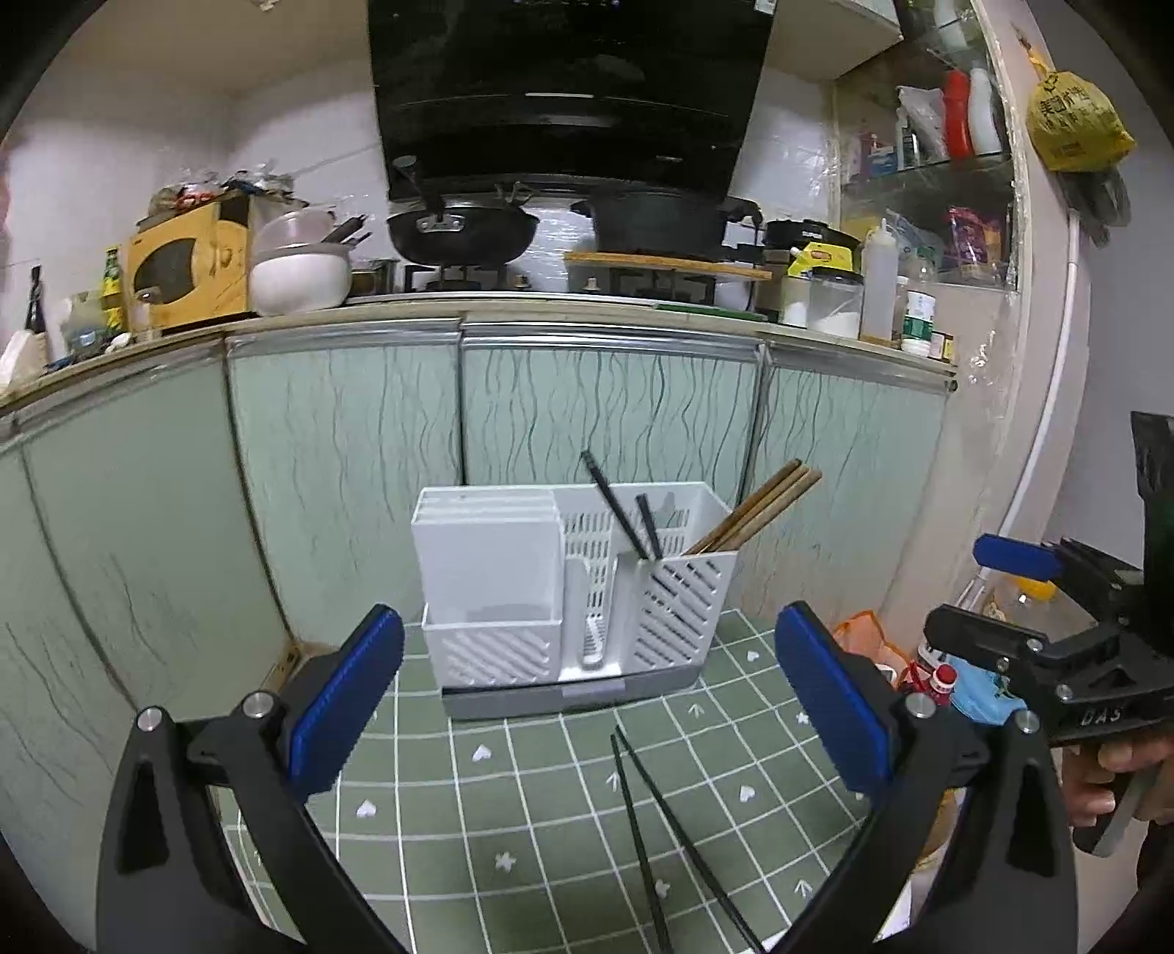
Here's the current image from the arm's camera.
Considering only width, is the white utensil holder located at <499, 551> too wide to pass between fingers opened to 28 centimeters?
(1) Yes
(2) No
2
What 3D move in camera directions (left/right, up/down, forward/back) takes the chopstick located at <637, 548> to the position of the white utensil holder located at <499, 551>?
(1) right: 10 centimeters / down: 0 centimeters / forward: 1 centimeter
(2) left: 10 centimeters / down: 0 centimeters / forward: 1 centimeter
2
